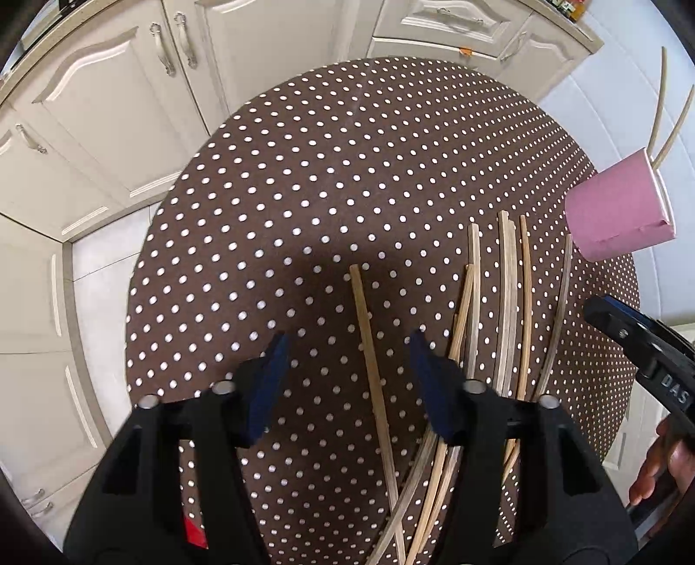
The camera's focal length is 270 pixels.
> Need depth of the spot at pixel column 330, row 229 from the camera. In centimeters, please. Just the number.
14.5
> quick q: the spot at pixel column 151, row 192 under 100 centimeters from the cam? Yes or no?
Yes
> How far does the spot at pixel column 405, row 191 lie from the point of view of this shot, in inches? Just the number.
6.2
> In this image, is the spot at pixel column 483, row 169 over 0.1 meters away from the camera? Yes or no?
Yes
